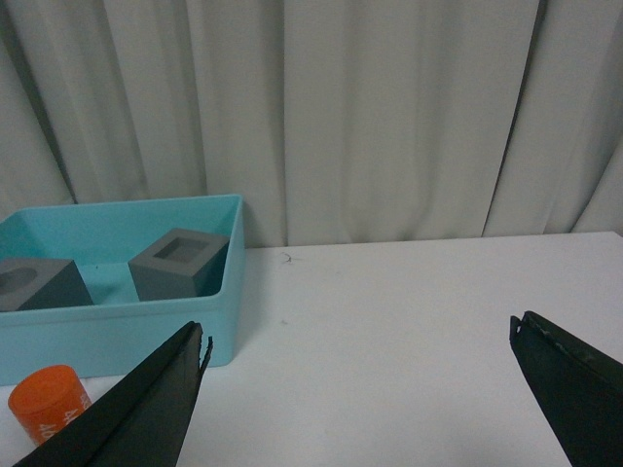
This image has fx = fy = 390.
Depth estimate for pixel (488, 242), please.
Approximately 62.2 centimetres.
Distance from pixel (259, 206) to pixel (232, 312)?
Around 20.8 centimetres, point to point.
am i right that pixel (259, 206) is further from camera than pixel (232, 312)
Write 1 for yes and 0 for no.
1
